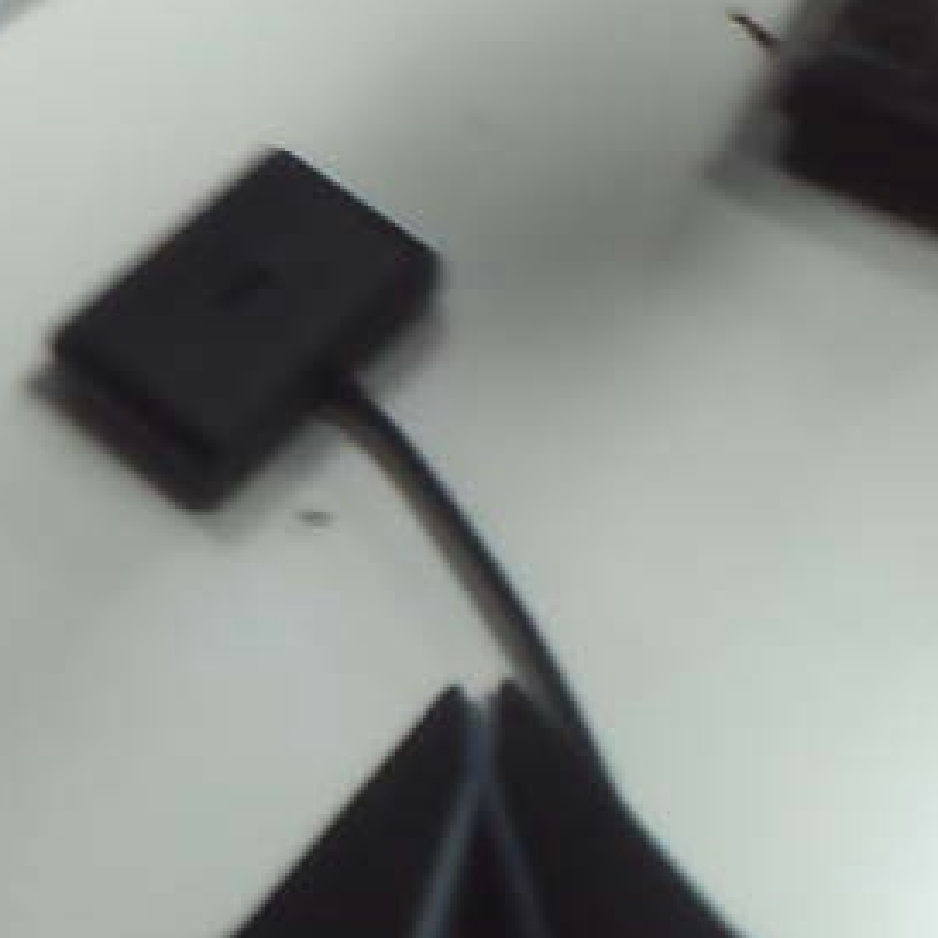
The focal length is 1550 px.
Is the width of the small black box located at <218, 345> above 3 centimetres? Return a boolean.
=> True
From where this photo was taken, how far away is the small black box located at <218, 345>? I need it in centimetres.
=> 33.3 centimetres
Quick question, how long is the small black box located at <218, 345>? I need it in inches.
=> 3.0 inches
